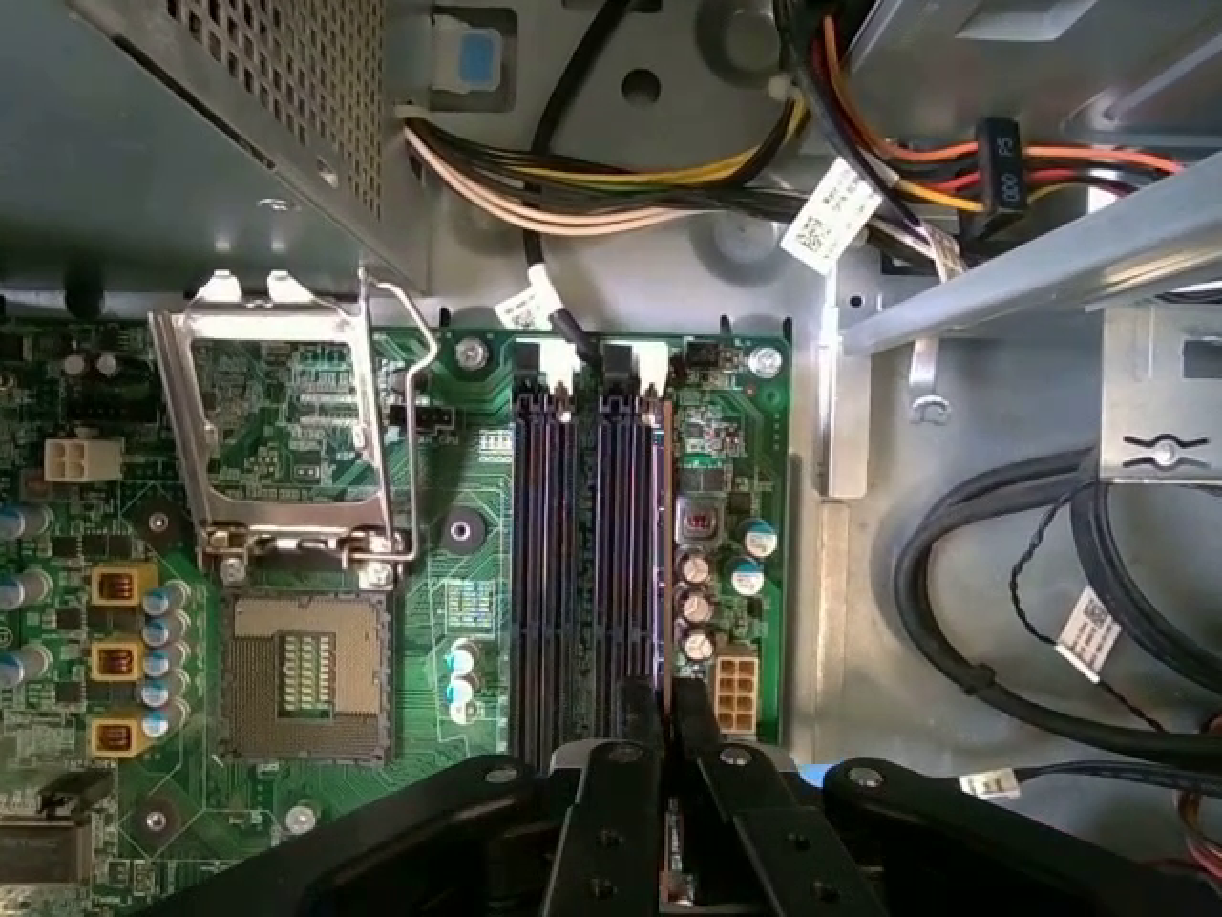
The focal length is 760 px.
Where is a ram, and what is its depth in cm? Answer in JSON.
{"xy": [667, 572], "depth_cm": 17.0}
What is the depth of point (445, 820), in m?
0.093
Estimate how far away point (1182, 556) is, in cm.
19.7
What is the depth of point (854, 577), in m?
0.201
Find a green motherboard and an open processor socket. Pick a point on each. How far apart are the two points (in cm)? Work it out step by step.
Green motherboard: pixel (459, 591), depth: about 18.6 cm
Open processor socket: pixel (304, 667), depth: about 18.5 cm
Offset across the image: about 4.3 cm
Depth offset = 18.6 - 18.5 = 0.1 cm
Distance = sqrt(offset across the image^2 + depth offset^2) = sqrt(4.3^2 + 0.1^2) = 4.3 cm
